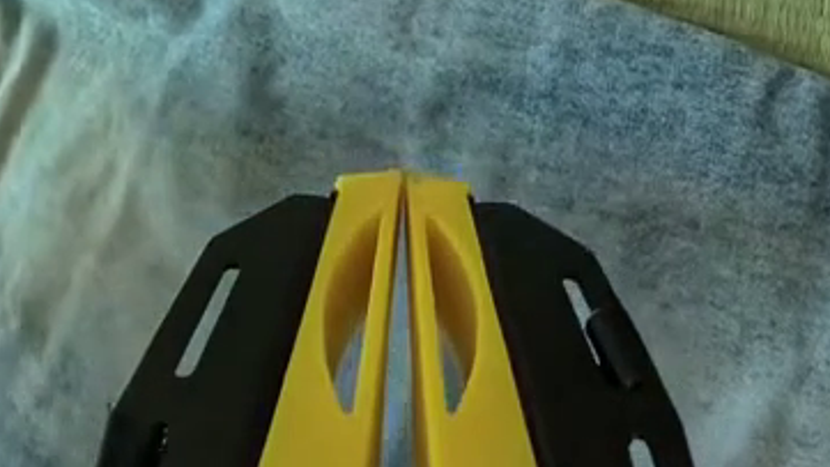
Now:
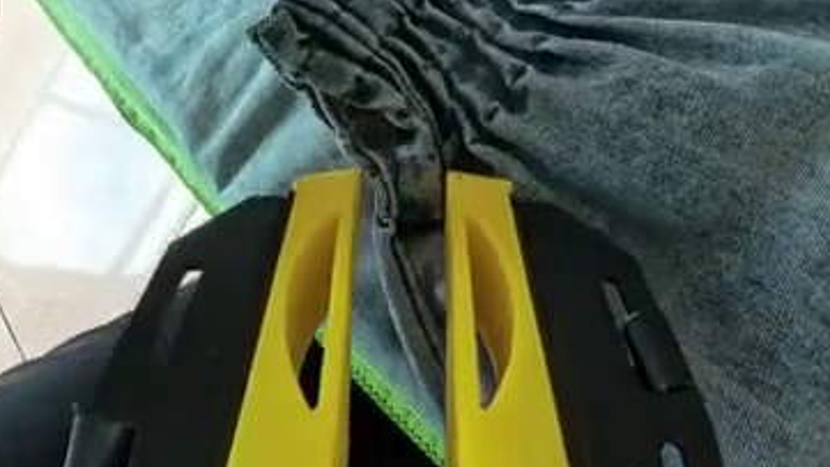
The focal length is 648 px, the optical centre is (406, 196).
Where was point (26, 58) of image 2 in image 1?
out of view
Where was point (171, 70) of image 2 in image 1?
out of view
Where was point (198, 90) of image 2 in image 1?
out of view
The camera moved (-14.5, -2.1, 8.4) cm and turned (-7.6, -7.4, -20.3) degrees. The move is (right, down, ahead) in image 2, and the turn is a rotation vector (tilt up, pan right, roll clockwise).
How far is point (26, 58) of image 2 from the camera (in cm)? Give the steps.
Same point in image 1: out of view, so can't triangulate
Depth by eye ≈ 109.9 cm
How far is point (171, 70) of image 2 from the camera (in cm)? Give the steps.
Same point in image 1: out of view, so can't triangulate
Depth by eye ≈ 21.6 cm
